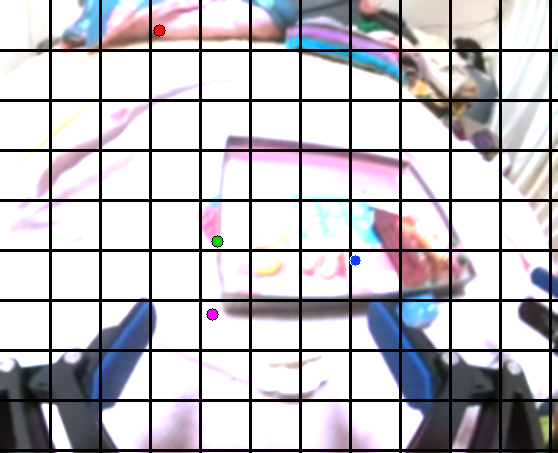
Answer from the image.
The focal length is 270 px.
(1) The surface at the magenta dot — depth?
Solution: approximately 8.3 inches
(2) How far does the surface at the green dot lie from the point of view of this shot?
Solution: approximately 8.5 inches
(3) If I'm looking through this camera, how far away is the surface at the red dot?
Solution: approximately 32.6 inches
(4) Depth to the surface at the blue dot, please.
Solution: approximately 10.2 inches
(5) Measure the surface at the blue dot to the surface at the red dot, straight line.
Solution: approximately 47.2 inches
